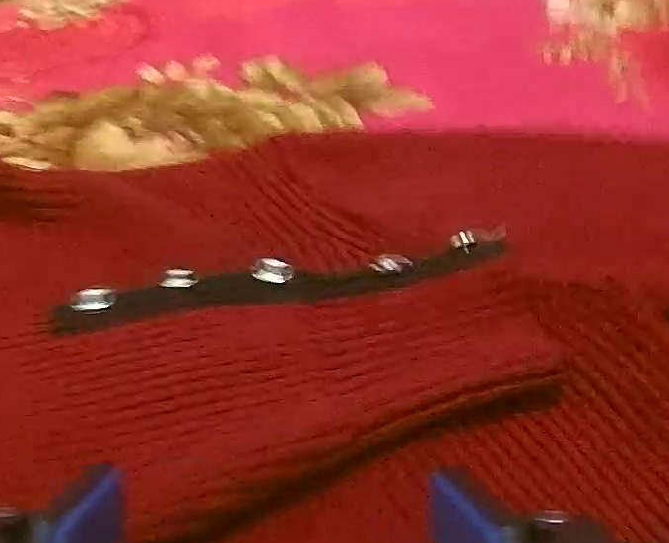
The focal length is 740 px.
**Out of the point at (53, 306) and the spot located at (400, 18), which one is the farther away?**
the spot located at (400, 18)

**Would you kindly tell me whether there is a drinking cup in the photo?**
No, there is no drinking cup in view.

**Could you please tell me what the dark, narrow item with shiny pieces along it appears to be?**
It appears to be a dark strip with a row of shiny, silvery studs or gems on it.

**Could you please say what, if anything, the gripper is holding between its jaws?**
Nothing, as far as can be seen

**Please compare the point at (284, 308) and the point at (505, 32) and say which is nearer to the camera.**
the point at (284, 308)

